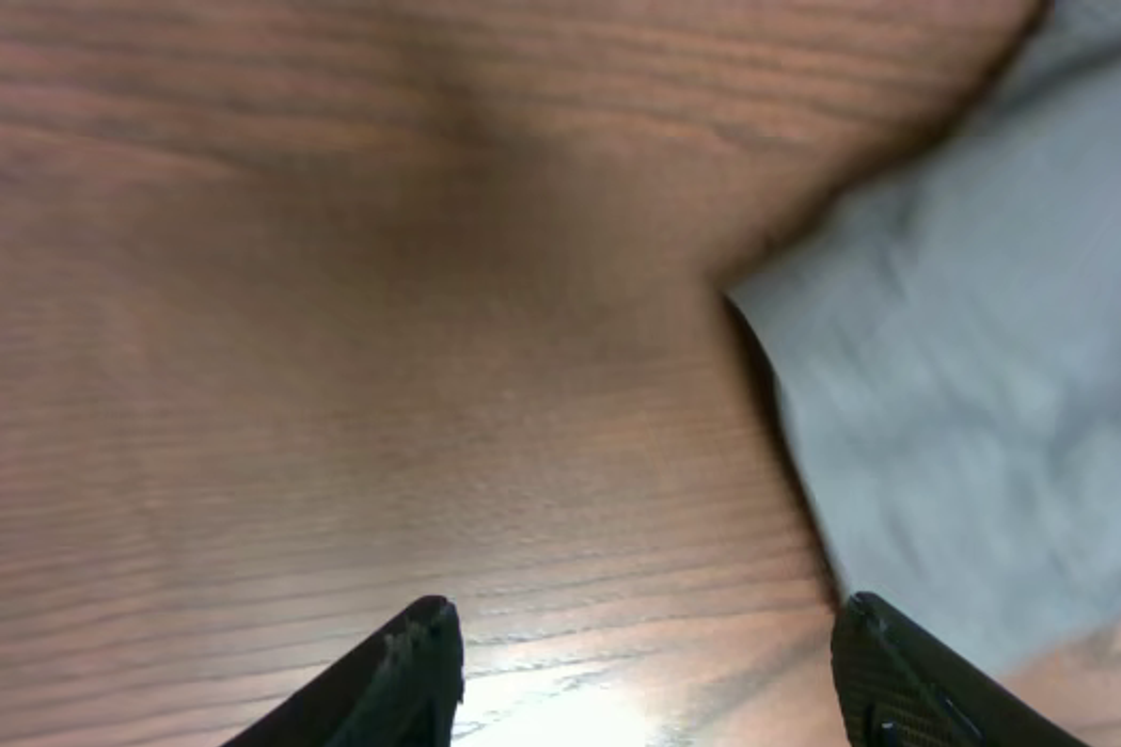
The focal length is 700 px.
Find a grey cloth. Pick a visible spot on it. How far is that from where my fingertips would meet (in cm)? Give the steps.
Where the fingertips would meet: at (644, 631), depth: about 9.5 cm
Grey cloth: at (1040, 319), depth: about 28.5 cm
Ahead = object depth - fingertip depth = 28.5 - 9.5 = 19.0 cm
Right of the fingertips: about 16.2 cm
Down from the fingertips: about -6.1 cm
Total distance = sqrt(ahead^2 + right^2 + down^2) = sqrt(19.0^2 + 16.2^2 + (-6.1)^2) = 25.7 cm
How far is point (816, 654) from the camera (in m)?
0.260
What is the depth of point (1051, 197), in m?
0.282
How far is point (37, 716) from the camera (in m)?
0.193
